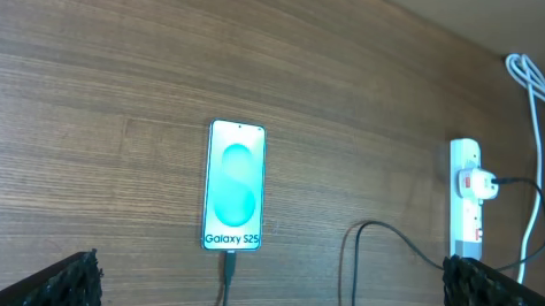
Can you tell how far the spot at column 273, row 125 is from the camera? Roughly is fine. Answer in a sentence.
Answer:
It's 19 inches away.
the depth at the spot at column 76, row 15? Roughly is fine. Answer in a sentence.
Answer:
It's about 15 inches away.
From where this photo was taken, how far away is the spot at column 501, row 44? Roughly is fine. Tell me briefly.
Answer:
Estimated at 29 inches.
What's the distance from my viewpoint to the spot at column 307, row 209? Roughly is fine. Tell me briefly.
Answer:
Estimated at 19 inches.
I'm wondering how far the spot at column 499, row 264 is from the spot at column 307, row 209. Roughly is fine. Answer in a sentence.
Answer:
My estimate is 18 inches.
